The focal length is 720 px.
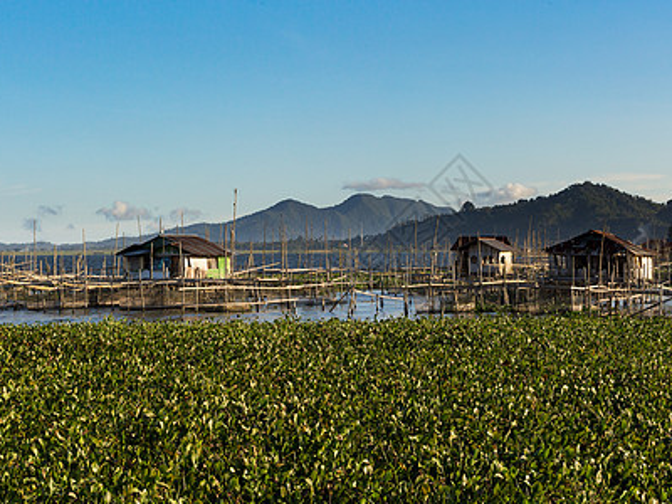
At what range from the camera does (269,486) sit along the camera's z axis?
685 cm

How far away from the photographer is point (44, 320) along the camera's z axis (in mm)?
40088

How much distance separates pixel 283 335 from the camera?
15.6 meters

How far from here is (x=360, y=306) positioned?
4875 cm

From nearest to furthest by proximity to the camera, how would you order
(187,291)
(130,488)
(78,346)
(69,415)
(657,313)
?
(130,488), (69,415), (78,346), (657,313), (187,291)

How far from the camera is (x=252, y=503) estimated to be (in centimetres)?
668

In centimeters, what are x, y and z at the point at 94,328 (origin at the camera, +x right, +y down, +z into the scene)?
(-558, 178, 1730)

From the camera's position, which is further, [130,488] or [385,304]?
[385,304]

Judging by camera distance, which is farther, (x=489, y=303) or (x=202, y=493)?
(x=489, y=303)

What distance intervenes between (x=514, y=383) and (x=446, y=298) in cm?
3872

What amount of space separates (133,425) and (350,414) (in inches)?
104

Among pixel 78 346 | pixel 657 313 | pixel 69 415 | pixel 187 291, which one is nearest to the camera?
pixel 69 415

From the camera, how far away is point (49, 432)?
8.48 metres

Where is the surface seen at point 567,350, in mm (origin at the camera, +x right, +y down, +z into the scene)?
(4381, 1867, 13325)

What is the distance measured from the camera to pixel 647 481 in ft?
21.6

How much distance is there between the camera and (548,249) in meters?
46.3

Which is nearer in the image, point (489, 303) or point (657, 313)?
point (657, 313)

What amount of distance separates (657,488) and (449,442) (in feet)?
7.45

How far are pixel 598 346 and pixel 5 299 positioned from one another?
44934mm

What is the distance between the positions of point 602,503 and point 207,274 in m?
45.1

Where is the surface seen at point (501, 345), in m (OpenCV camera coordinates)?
(3.34, 1.88, 14.26)

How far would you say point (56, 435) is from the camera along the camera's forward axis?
8.47 m

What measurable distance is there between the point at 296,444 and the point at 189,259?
134 ft
